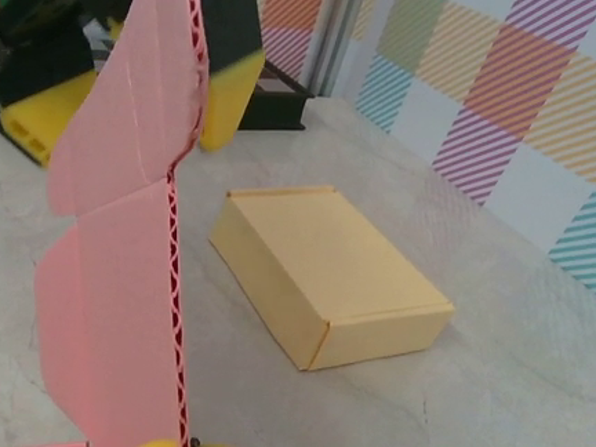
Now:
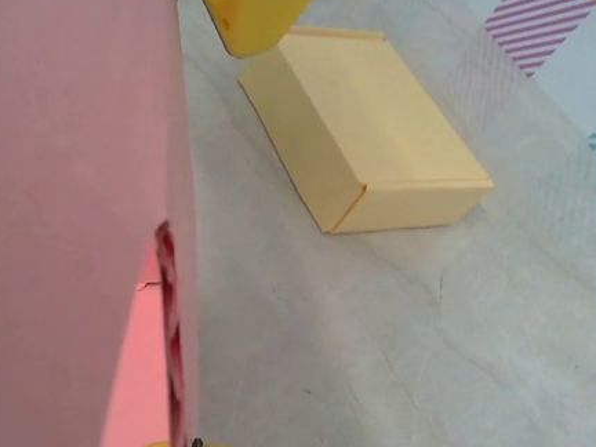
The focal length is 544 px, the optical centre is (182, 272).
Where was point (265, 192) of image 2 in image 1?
[241, 338]
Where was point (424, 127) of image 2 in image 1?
[380, 263]
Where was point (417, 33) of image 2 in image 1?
[371, 180]
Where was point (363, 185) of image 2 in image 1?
[327, 322]
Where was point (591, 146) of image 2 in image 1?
[553, 261]
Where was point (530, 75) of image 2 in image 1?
[482, 204]
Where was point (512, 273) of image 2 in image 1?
[496, 391]
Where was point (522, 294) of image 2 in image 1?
[509, 410]
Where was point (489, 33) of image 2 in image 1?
[437, 173]
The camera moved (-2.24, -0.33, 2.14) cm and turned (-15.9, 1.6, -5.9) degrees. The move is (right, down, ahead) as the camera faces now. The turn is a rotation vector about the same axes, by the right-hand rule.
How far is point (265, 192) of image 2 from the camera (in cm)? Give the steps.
In image 1: (241, 338)
Lens distortion: small
Without the rotation = (241, 338) rotated by (15.9, -1.6, 5.9) degrees = (227, 191)
Parallax in x = 227 - 265 = -38 px
Pixels from centre = 227 - 182 = 45 px
Depth = (focal length × move right - pixels from centre × move ahead) / parallax = (544 × (-2.24) - 45 × 2.14) / (-38) = (-1218.56 - 96.3) / (-38) = -1314.86 / (-38) = 34.6 cm
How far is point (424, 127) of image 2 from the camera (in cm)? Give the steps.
In image 1: (380, 263)
Lens distortion: small
Without the rotation = (380, 263) rotated by (15.9, -1.6, 5.9) degrees = (378, 129)
Parallax in x = 378 - 424 = -46 px
Pixels from centre = 378 - 182 = 196 px
Depth = (focal length × move right - pixels from centre × move ahead) / parallax = (544 × (-2.24) - 196 × 2.14) / (-46) = (-1218.56 - 419.44) / (-46) = -1638 / (-46) = 35.6 cm
